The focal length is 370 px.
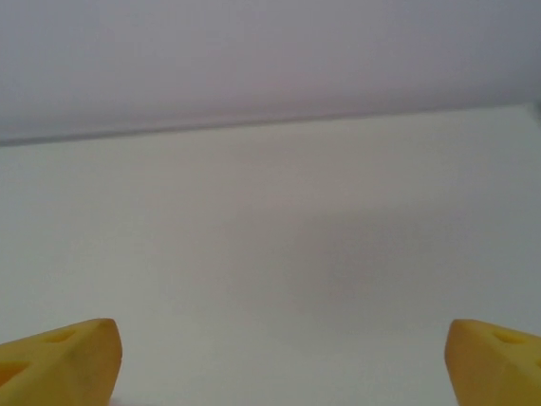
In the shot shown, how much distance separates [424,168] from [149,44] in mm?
324

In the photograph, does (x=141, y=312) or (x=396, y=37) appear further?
(x=396, y=37)

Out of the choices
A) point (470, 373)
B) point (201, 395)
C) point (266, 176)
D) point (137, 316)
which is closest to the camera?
point (470, 373)

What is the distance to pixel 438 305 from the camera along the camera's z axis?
0.895ft

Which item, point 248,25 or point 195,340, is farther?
point 248,25

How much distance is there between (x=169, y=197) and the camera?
38.4 cm

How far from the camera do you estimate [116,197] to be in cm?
39.5

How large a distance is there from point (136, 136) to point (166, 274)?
0.209 m

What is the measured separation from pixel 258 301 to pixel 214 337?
0.139 feet

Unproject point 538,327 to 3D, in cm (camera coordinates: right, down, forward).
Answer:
(18.8, 8.7, 25.3)

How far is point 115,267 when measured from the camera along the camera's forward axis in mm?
339

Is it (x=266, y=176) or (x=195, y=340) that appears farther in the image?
(x=266, y=176)

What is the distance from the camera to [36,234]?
378 millimetres

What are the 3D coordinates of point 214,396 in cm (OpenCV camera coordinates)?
(-3.9, 13.4, 25.9)

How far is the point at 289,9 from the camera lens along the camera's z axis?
375 millimetres

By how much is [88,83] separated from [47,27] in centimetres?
7.2

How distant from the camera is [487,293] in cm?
27.3

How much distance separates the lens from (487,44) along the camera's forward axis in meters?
0.394

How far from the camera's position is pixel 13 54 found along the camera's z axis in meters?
0.425

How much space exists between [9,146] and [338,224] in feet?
1.423

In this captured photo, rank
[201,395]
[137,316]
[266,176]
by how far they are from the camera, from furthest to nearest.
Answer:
1. [266,176]
2. [137,316]
3. [201,395]

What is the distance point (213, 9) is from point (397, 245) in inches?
11.65

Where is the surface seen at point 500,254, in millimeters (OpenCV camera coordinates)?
(185, 42, 290)
